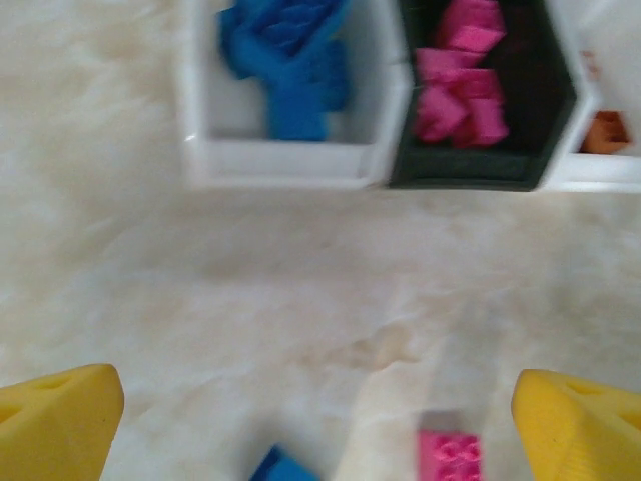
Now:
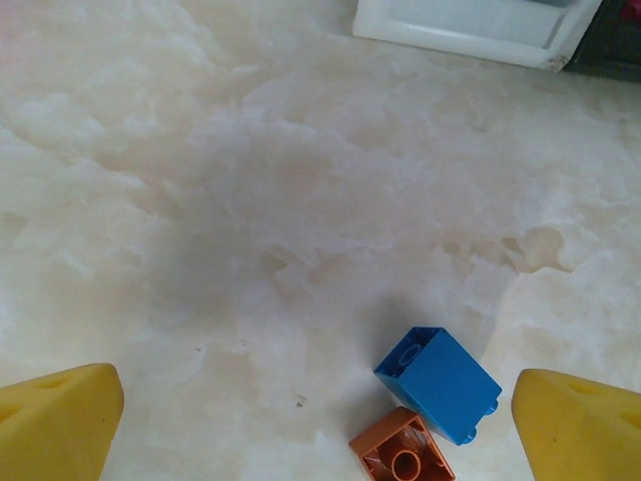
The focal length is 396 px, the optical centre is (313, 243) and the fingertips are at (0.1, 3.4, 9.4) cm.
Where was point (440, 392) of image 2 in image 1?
out of view
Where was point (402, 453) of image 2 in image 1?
out of view
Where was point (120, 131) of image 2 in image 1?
out of view
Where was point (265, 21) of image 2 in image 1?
[117, 176]
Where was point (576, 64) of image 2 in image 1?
[394, 185]
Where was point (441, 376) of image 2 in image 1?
out of view
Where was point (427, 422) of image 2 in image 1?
out of view
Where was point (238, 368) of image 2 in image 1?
out of view
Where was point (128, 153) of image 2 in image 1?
out of view
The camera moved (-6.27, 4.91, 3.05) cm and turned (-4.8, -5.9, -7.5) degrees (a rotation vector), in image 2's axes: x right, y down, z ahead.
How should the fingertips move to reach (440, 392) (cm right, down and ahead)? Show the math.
Match in image 1: out of view, so can't triangulate
Depth by eye ≈ 16.6 cm
Right of the camera = (x - centre x) * depth / focal length = (440 - 313) * 16.6 / 396 = 5.3 cm
Down from the camera = (y - centre y) * depth / focal length = (392 - 243) * 16.6 / 396 = 6.2 cm
From the fingertips = (right, down, depth) - fingertips = (5.3, 6.2, 16.6) - (0.1, 3.4, 9.4) = (5.2, 2.8, 7.2) cm
If I closed now, would that point be between the fingertips? no
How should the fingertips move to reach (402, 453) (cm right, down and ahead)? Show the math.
Match in image 1: out of view, so can't triangulate
Depth by eye ≈ 17.2 cm
Right of the camera = (x - centre x) * depth / focal length = (402 - 313) * 17.2 / 396 = 3.9 cm
Down from the camera = (y - centre y) * depth / focal length = (453 - 243) * 17.2 / 396 = 9.1 cm
From the fingertips = (right, down, depth) - fingertips = (3.9, 9.1, 17.2) - (0.1, 3.4, 9.4) = (3.8, 5.7, 7.8) cm
If I closed now, would that point be between the fingertips? no
